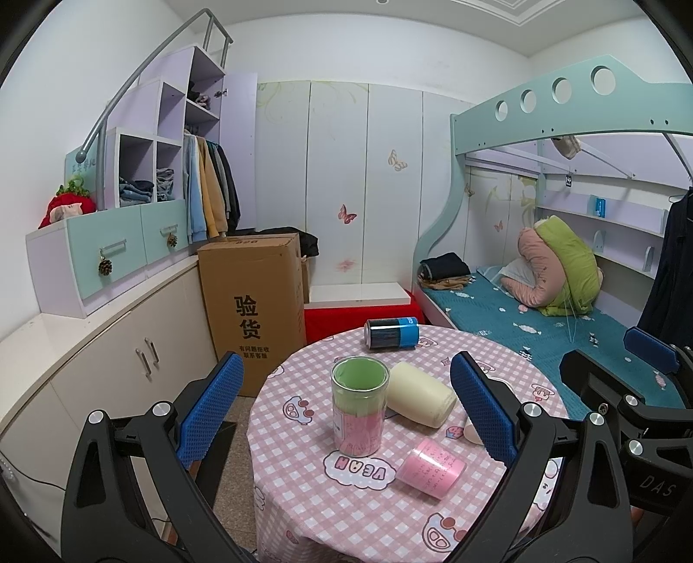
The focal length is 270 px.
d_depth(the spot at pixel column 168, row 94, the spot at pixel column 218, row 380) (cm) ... 75.4
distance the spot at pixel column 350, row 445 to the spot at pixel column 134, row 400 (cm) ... 71.3
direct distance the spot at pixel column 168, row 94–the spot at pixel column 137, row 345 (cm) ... 116.4
